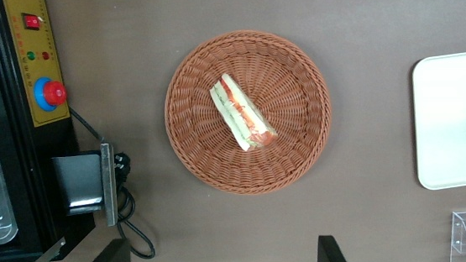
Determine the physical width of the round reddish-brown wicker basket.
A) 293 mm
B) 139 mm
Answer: A
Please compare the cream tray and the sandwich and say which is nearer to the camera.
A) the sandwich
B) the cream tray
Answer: A
